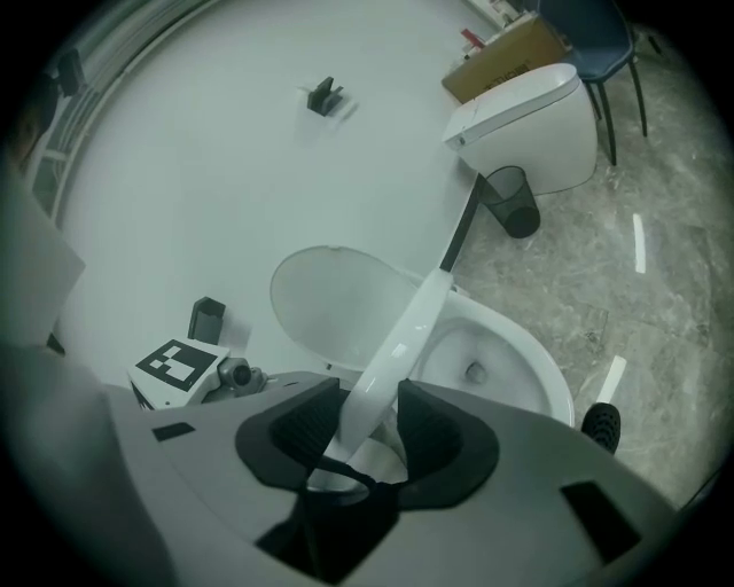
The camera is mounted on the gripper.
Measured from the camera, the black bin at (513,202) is 52.0 cm away.
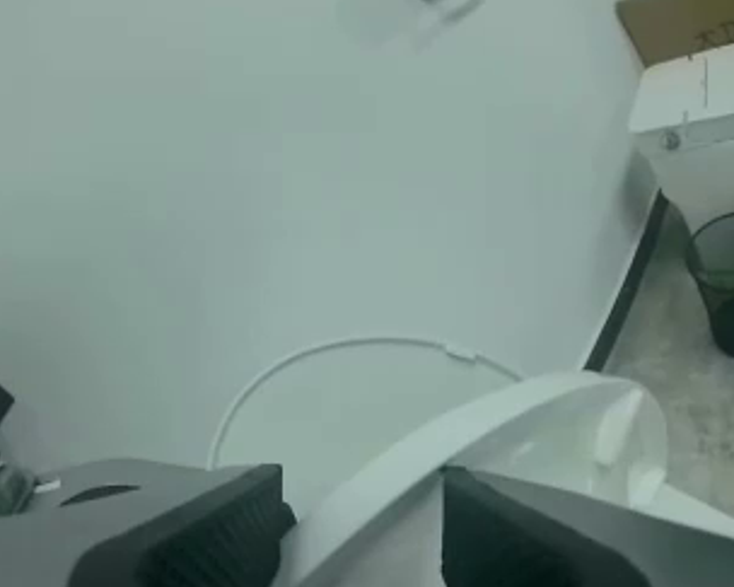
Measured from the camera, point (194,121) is 46.1 cm away.
